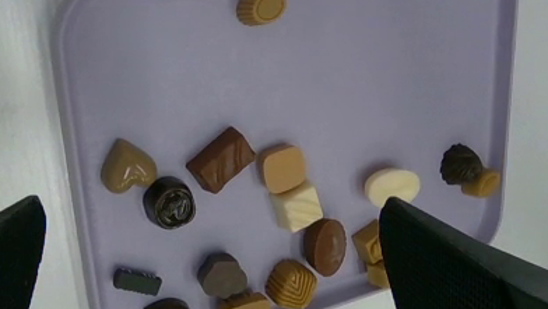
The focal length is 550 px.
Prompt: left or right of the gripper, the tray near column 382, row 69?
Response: The answer is right.

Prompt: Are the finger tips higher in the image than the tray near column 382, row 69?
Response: No.

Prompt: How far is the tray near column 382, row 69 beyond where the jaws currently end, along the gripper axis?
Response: 0.177 m in the pointing direction.

